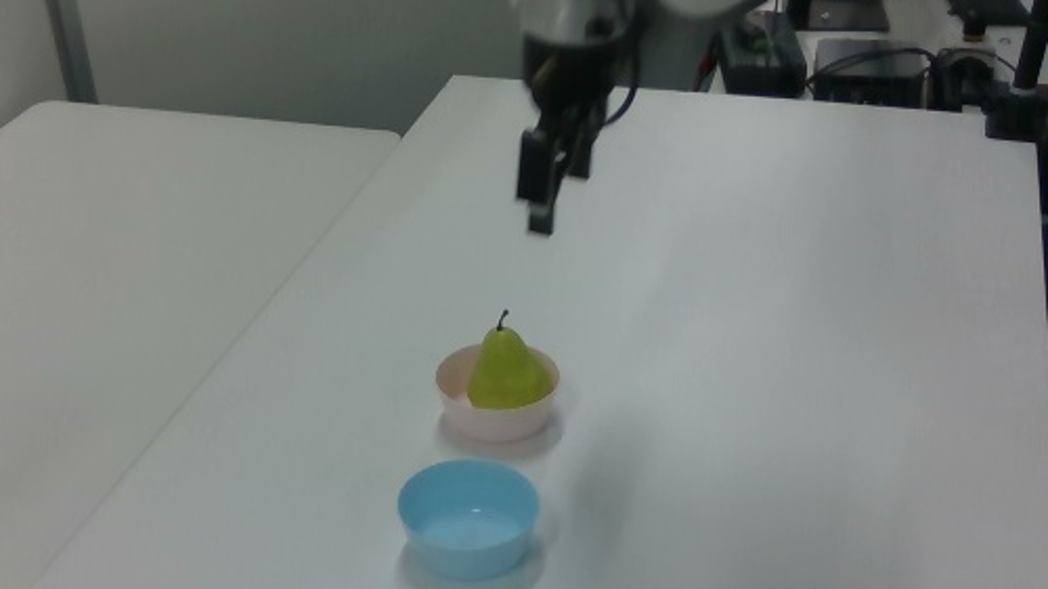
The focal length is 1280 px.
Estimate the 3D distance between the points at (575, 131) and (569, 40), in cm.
8.0
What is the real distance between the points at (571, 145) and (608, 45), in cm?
8.4
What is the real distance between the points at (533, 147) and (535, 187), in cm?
4.3
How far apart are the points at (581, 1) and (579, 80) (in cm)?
6.7
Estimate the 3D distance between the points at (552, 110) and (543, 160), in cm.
4.1
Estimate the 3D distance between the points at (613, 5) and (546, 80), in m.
0.078
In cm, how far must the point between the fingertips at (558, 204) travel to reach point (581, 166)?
4.6
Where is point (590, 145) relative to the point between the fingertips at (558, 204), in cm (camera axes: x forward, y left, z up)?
0.1, -2.7, 5.0
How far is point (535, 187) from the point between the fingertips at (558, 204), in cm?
7.8
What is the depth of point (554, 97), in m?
0.977
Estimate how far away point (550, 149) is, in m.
0.971
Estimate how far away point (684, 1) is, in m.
0.808
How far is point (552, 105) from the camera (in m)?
0.982
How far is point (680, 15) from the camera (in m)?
0.824
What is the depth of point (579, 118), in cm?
100.8
